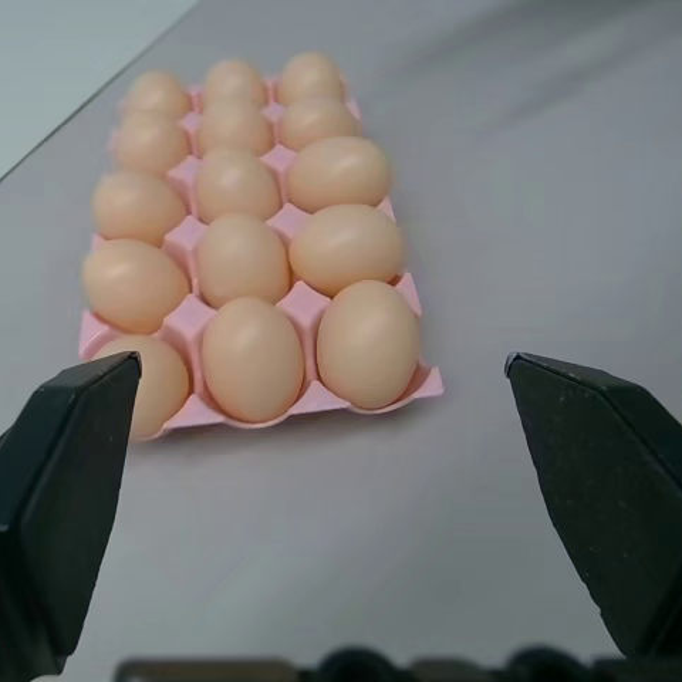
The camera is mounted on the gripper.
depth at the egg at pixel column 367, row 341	8 in
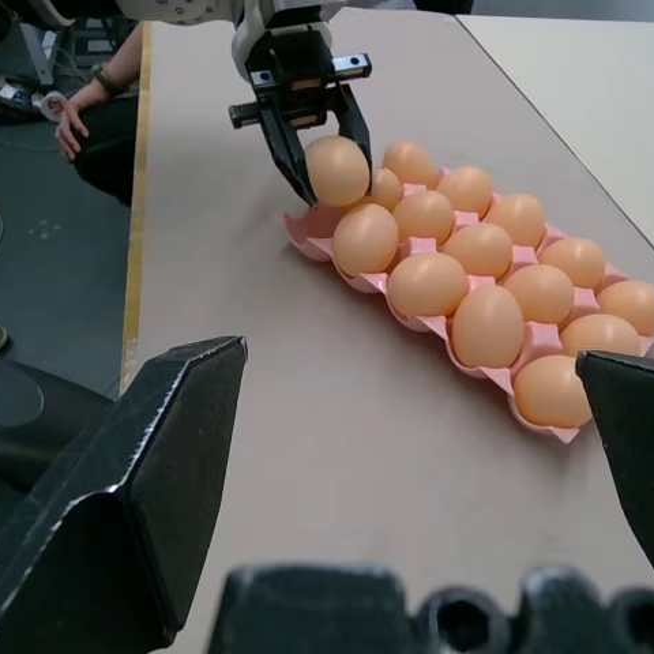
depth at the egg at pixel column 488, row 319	11 in
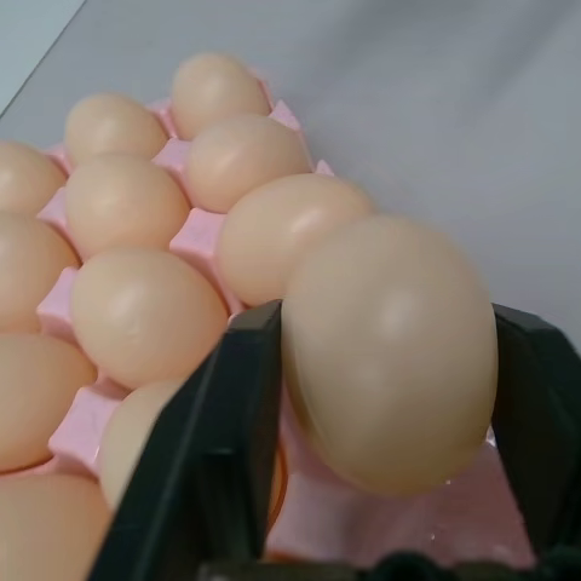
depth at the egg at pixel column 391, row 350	3 in
